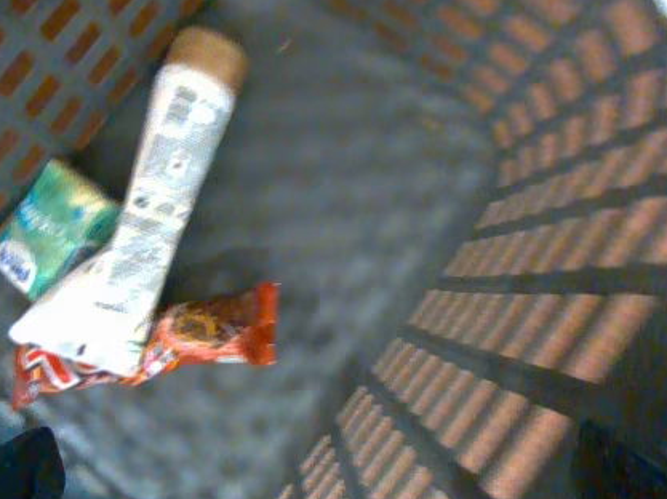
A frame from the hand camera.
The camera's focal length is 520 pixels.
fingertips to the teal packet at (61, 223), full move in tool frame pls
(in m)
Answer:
0.149m to the left, then 0.034m down, then 0.207m forward
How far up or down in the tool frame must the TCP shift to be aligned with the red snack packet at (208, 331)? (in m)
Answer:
0.094m down
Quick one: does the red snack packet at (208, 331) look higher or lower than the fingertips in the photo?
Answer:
higher
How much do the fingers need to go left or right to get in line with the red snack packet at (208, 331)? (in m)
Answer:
0.066m to the left
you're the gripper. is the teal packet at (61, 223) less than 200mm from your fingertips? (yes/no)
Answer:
no
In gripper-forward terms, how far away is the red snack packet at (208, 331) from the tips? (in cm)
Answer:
18.7cm
